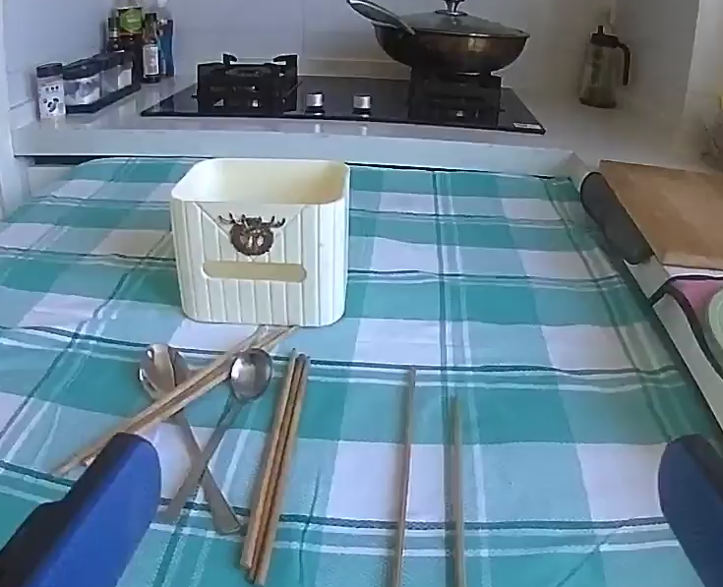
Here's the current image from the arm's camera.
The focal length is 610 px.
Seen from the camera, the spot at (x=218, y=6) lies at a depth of 138 cm.
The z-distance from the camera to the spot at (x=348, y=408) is 47 cm.
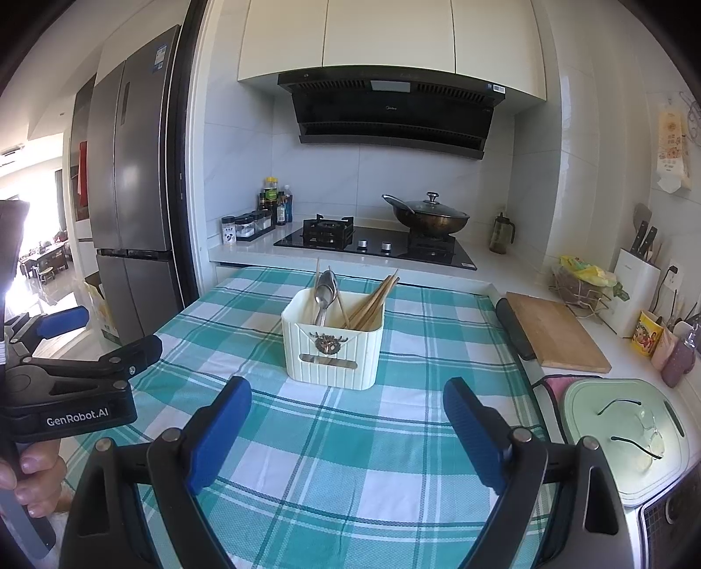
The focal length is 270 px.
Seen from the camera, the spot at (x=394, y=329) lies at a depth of 62 cm.
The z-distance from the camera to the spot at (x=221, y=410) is 9 cm.
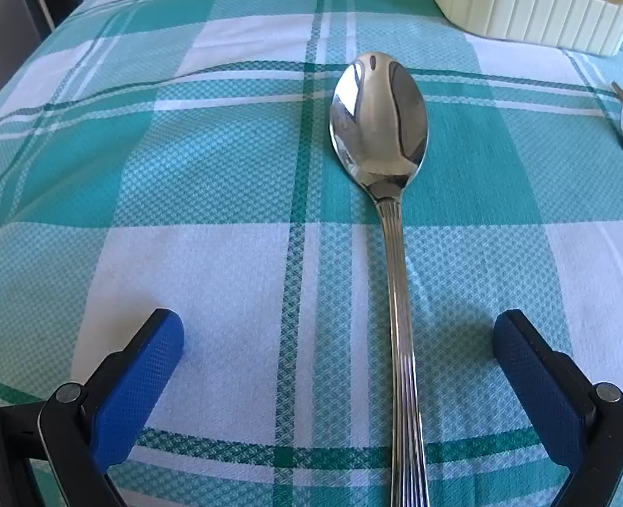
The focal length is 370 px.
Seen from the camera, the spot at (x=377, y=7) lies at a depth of 21 cm.
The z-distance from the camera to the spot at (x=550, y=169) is 14 cm.
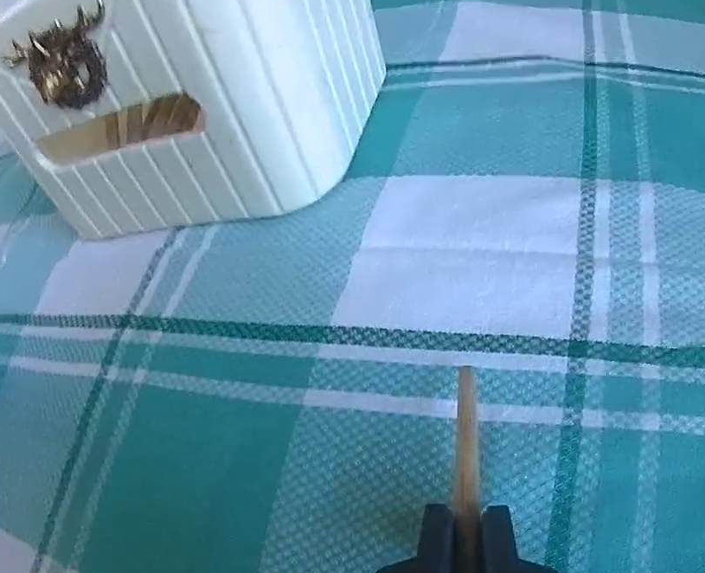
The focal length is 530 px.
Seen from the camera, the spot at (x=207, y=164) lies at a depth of 20 cm.
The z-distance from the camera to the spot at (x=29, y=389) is 20 cm.
